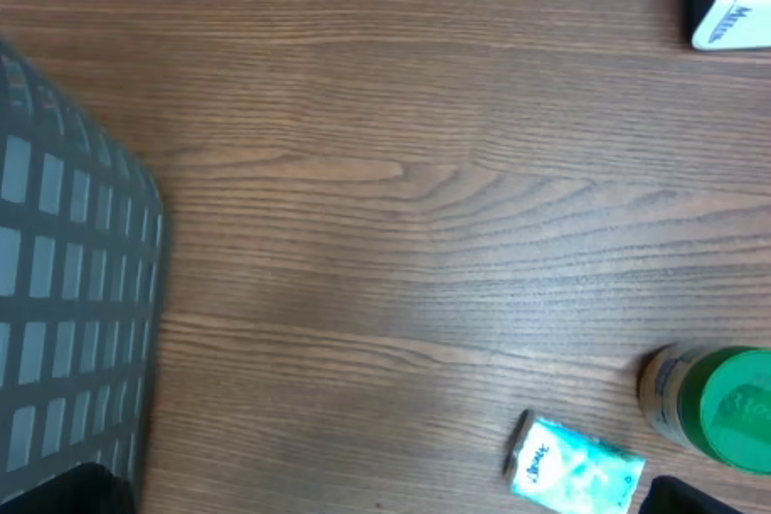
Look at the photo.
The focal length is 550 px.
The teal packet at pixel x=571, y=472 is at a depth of 0.34 meters.
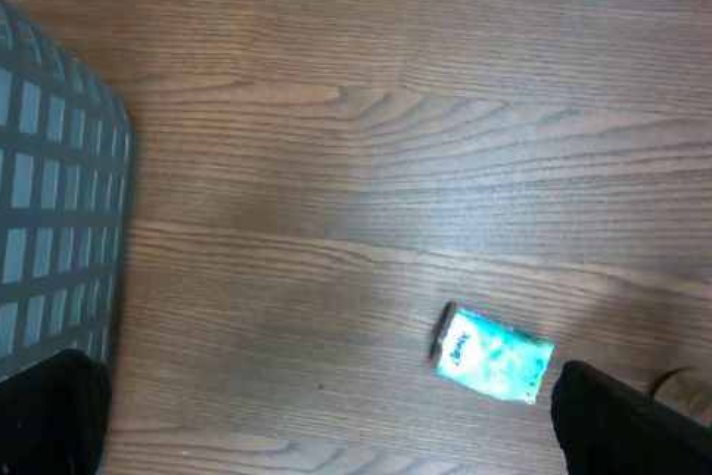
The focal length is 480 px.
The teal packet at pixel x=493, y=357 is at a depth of 0.34 meters.
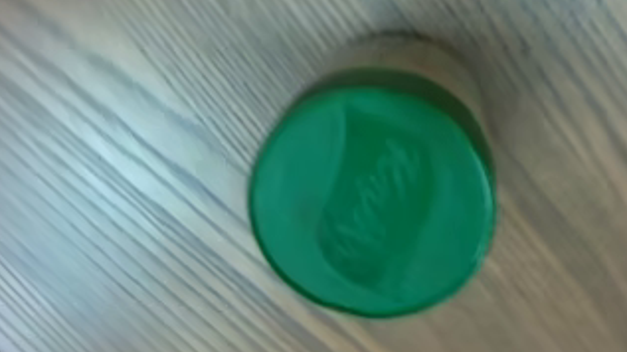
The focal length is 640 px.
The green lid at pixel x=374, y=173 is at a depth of 0.16 meters.
